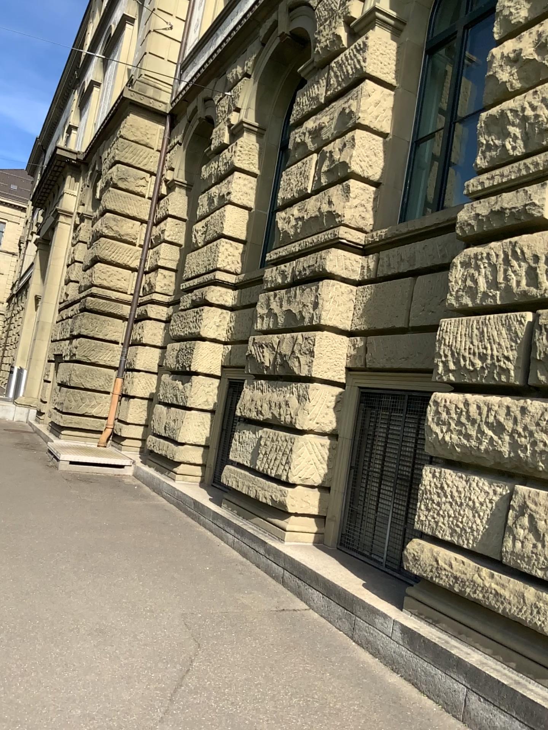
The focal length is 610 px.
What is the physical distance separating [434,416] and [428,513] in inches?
25.2

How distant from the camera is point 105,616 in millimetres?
3875

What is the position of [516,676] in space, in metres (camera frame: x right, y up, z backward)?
(1.27, -1.66, -3.16)

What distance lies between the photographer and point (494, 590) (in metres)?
3.39

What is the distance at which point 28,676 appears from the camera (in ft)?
10.1

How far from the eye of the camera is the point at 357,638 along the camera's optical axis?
402 centimetres

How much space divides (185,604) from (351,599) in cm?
118

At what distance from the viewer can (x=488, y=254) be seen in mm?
3922

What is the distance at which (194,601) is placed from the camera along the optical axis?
14.1 ft

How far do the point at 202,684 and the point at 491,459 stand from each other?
81.6 inches

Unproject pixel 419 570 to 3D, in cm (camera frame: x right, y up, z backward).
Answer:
(94, -138, -391)

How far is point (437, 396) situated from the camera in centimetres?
406

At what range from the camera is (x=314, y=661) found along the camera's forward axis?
3721mm

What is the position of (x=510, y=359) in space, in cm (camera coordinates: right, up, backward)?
(142, -1, -363)

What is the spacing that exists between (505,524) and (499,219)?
1.94 metres

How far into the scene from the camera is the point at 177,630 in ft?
12.5
